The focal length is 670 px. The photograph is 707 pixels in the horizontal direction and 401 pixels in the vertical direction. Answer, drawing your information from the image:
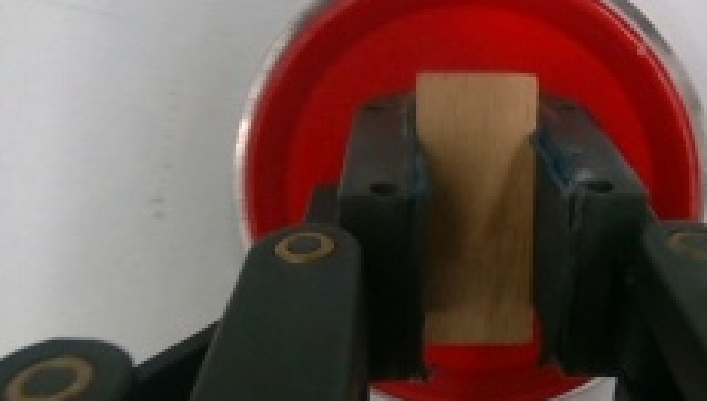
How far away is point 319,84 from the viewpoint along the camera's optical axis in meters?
0.11

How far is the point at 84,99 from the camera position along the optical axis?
139 mm

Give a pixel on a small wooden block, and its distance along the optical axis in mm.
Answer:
[478,105], 89 mm

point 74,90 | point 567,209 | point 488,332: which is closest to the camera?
point 567,209

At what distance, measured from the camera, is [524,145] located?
8.9 centimetres

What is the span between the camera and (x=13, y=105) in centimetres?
14.4

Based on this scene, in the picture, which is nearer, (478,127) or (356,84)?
(478,127)

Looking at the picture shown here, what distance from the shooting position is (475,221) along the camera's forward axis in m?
0.09

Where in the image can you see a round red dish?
(304, 99)

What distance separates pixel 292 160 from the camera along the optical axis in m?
0.12

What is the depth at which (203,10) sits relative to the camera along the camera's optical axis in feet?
0.42

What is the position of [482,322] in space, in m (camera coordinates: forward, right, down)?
(0.096, 0.019, 0.018)

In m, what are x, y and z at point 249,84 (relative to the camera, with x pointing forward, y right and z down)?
(0.130, -0.019, -0.022)

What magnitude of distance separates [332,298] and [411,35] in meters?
0.06

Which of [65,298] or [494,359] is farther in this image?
[65,298]

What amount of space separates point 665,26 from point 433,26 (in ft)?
0.13

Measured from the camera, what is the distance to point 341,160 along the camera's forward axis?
0.379 feet

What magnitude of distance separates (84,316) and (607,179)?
0.390 ft

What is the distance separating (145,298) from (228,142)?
3.9 cm
